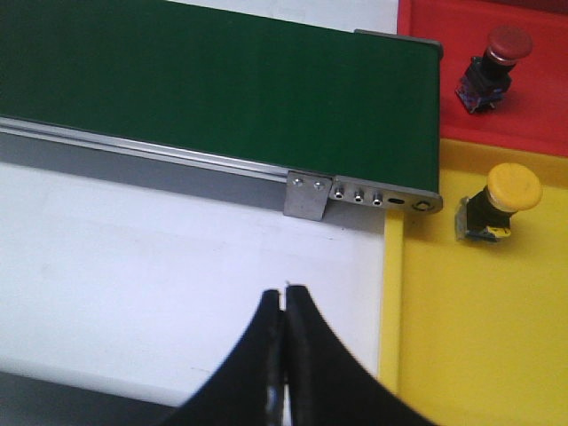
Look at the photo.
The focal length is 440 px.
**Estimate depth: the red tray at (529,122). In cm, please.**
43.6

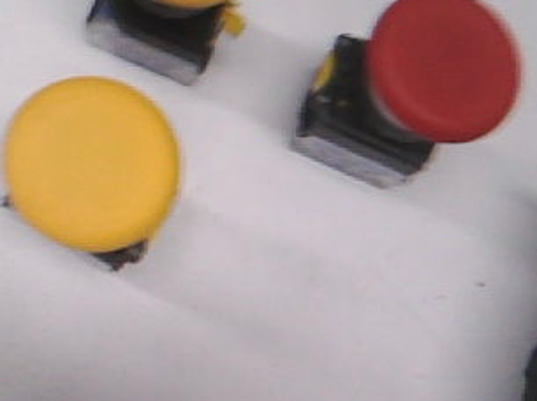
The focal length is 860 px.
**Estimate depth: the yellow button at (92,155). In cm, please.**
18.2

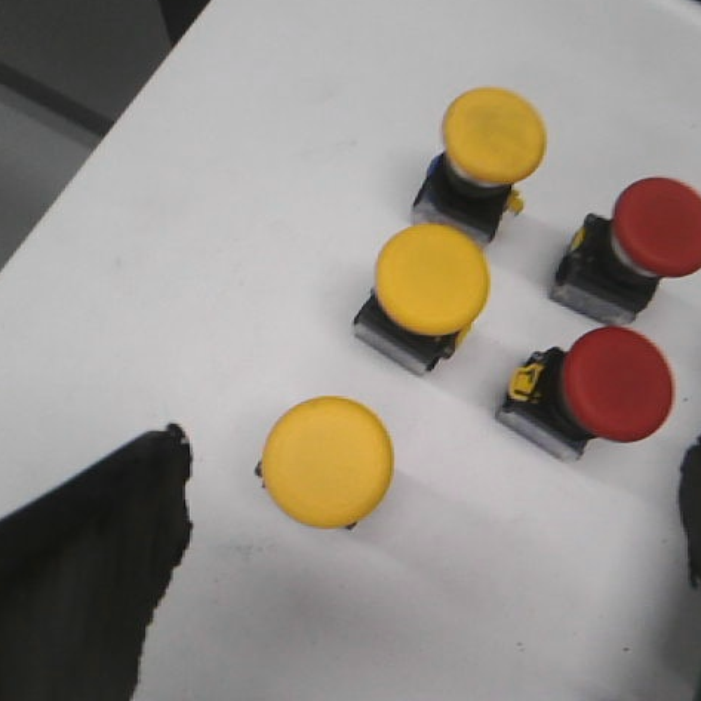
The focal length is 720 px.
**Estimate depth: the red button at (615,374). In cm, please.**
23.6

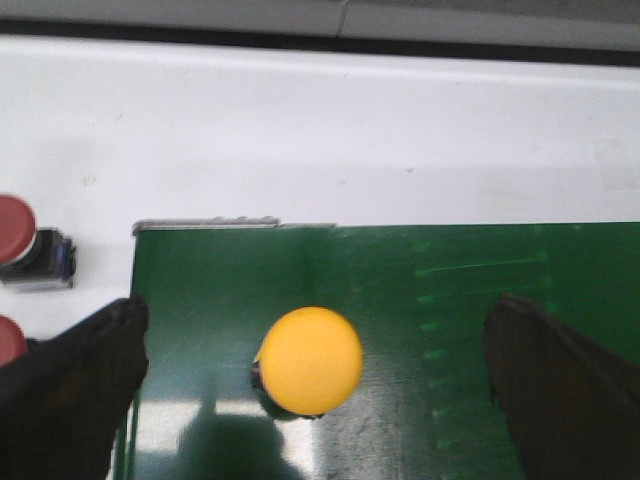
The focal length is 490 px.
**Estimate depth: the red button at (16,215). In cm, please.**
25.0

